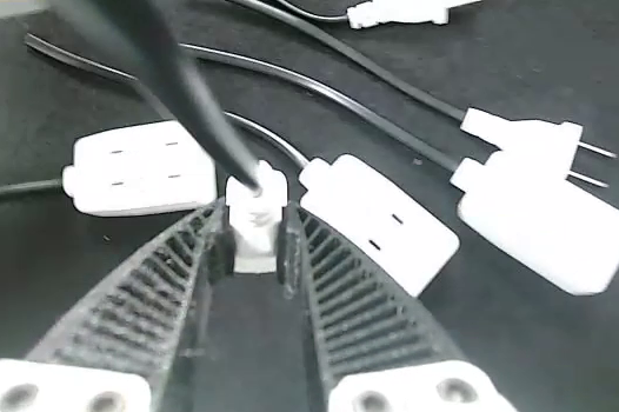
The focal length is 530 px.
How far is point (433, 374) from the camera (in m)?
0.076
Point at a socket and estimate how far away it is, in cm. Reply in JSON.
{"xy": [381, 218], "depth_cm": 18.0}
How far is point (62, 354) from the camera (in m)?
0.081
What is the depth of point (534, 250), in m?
0.180
